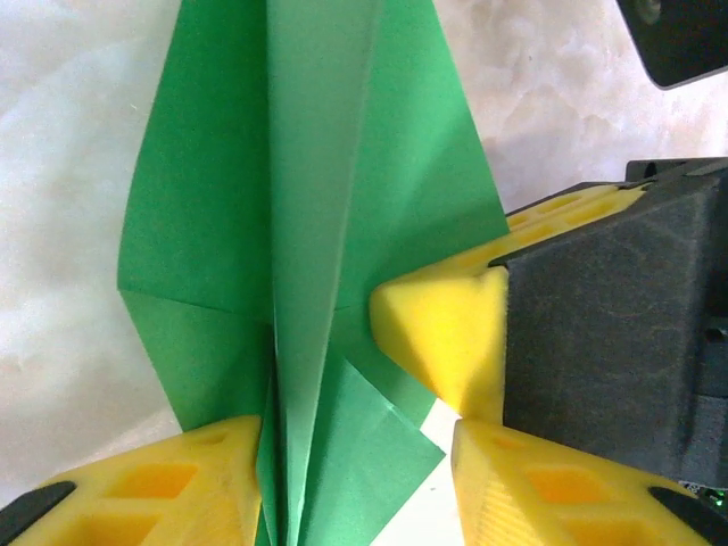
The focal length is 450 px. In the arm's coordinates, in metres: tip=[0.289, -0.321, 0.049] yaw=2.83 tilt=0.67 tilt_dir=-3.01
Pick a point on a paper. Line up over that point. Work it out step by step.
Paper: pixel (248, 243)
Going straight down, the gripper lands at: (335, 421)
Error right in the image ≈ -0.015 m
Error up in the image ≈ 0.040 m
Image right, in the arm's axes = (cos(yaw), sin(yaw)) = (cos(2.83), sin(2.83)) = (-0.952, 0.307)
Image up, in the arm's axes = (-sin(yaw), cos(yaw)) = (-0.307, -0.952)
Move = error right * image right + error up * image up = -0.015 * (-0.952, 0.307) + 0.040 * (-0.307, -0.952) = (0.002, -0.043) m
Goal = tip + move = (0.289, -0.321) + (0.002, -0.043) = (0.291, -0.364) m
Length of the move = sqrt(0.002^2 + (-0.043)^2) = 0.043 m
Already lined up (within 0.02 m)? 0.043 >= 0.02, so no
